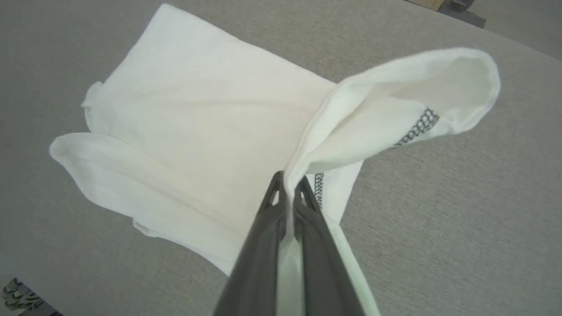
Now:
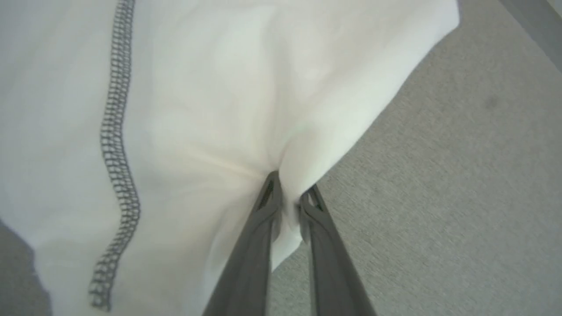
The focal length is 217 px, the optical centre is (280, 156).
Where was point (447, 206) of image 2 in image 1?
[424, 188]
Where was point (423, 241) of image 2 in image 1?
[412, 218]
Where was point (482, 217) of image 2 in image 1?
[462, 191]
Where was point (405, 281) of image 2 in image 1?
[405, 252]
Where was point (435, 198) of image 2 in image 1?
[412, 184]
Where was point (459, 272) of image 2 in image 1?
[454, 239]
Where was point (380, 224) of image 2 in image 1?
[372, 211]
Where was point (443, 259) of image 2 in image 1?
[434, 230]
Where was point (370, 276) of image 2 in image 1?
[374, 250]
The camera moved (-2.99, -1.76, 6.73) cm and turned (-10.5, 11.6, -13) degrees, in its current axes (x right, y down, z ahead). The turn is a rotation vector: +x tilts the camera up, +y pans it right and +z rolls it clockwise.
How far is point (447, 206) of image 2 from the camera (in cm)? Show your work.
Match in image 1: (424, 188)
Lens distortion: small
Without the rotation = (424, 188) rotated by (10.5, -11.6, 13) degrees = (361, 170)
Shift in x = 361 - 447 = -86 px
Pixels from centre = 361 - 280 = 81 px
Depth = (focal length * move right - pixels from centre * move ahead) / shift = (217 * (-2.99) - 81 * 6.73) / (-86) = (-648.83 - 545.13) / (-86) = -1193.96 / (-86) = 13.9 cm
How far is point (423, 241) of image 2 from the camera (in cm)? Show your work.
Match in image 1: (412, 218)
Lens distortion: small
Without the rotation = (412, 218) rotated by (10.5, -11.6, 13) degrees = (344, 193)
Shift in x = 344 - 423 = -79 px
Pixels from centre = 344 - 280 = 64 px
Depth = (focal length * move right - pixels from centre * move ahead) / shift = (217 * (-2.99) - 64 * 6.73) / (-79) = (-648.83 - 430.72) / (-79) = -1079.55 / (-79) = 13.7 cm
